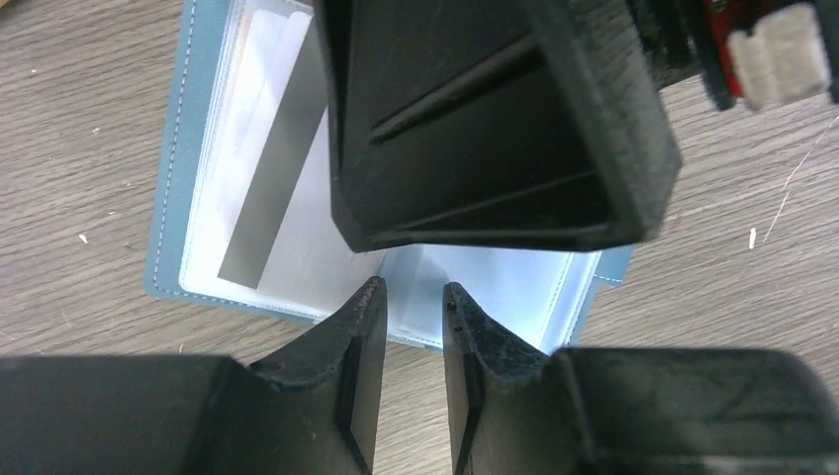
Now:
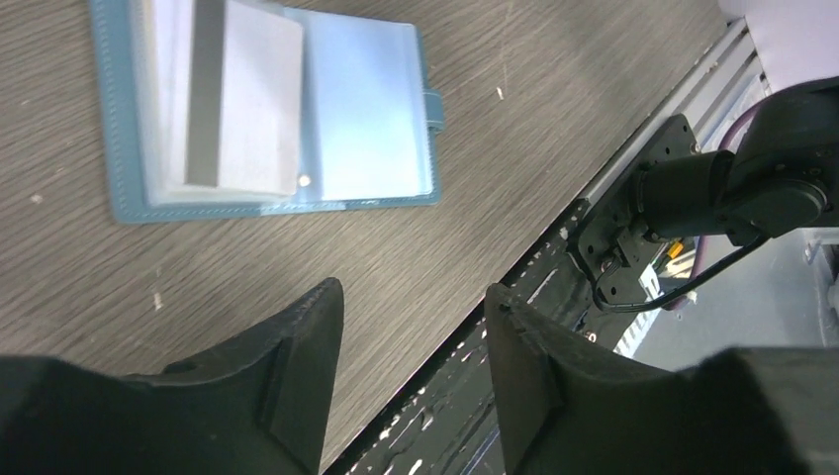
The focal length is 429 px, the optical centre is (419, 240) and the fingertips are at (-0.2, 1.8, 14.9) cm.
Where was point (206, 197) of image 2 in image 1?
[244, 294]
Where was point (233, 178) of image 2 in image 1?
[281, 281]
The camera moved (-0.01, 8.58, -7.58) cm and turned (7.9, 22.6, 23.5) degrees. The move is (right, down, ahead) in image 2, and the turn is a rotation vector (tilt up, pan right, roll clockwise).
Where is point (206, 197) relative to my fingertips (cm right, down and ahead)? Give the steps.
In image 1: (244, 294)
Lens distortion: small
Without the rotation = (244, 294) rotated by (-7.9, -22.6, -23.5) degrees = (53, 511)
Disparity in y = 511 - 197 = 314 px
Pixels from centre = 511 - 240 = 271 px
Depth = (focal length × move down - pixels from centre × move ahead) / disparity = (429 × 8.58 - 271 × (-7.58)) / 314 = (3680.82 - (-2054.18)) / 314 = 5735 / 314 = 18.3 cm
Right of the camera = (x - centre x) × depth / focal length = (206 - 419) × 18.3 / 429 = -9.1 cm
Down from the camera = (y - centre y) × depth / focal length = (197 - 240) × 18.3 / 429 = -1.8 cm
Offset = (right, down, depth) - fingertips = (-9.1, -1.8, 18.3) - (-0.2, 1.8, 14.9) = (-8.9, -3.6, 3.4) cm
Would closing now pinch that exact spot? no
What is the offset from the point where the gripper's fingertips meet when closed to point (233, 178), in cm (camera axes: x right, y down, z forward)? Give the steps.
In image 1: (281, 281)
Lens distortion: small
Without the rotation = (281, 281) rotated by (-7.9, -22.6, -23.5) degrees = (103, 466)
Disparity in y = 466 - 178 = 288 px
Pixels from centre = 466 - 240 = 226 px
Depth = (focal length × move down - pixels from centre × move ahead) / disparity = (429 × 8.58 - 226 × (-7.58)) / 288 = (3680.82 - (-1713.08)) / 288 = 5393.9 / 288 = 18.7 cm
Right of the camera = (x - centre x) × depth / focal length = (233 - 419) × 18.7 / 429 = -8.1 cm
Down from the camera = (y - centre y) × depth / focal length = (178 - 240) × 18.7 / 429 = -2.7 cm
Offset = (right, down, depth) - fingertips = (-8.1, -2.7, 18.7) - (-0.2, 1.8, 14.9) = (-7.9, -4.5, 3.8) cm
Would closing now pinch that exact spot? no
